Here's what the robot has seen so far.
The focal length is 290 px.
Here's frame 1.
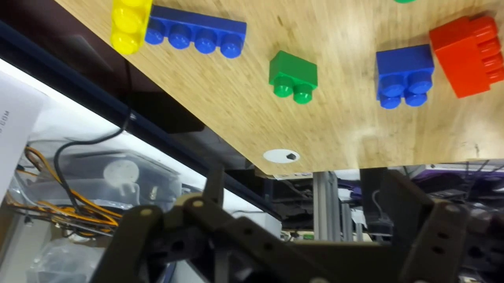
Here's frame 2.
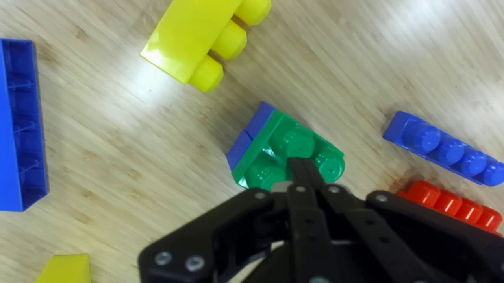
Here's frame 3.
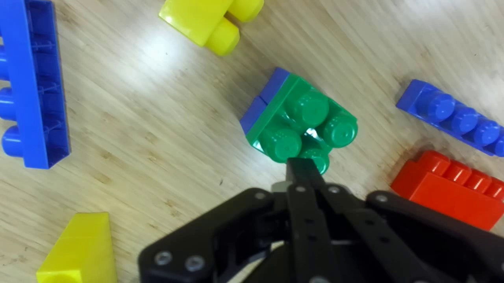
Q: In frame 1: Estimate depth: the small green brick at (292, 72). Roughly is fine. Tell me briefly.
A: Its depth is about 40cm.
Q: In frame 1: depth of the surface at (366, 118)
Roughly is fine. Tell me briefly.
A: Roughly 55cm.
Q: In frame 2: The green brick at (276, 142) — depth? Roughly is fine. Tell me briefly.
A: The green brick at (276, 142) sits about 21cm away.
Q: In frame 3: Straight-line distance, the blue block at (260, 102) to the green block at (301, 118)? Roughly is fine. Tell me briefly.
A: It's about 6cm.
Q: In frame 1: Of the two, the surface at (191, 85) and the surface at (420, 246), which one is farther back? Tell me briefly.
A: the surface at (191, 85)
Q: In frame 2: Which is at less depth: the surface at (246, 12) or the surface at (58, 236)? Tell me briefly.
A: Should be the surface at (246, 12).
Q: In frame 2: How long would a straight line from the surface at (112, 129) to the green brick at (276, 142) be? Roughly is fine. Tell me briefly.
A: Approximately 14cm.
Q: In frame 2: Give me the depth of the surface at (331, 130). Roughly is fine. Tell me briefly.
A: It's roughly 28cm from the lens.
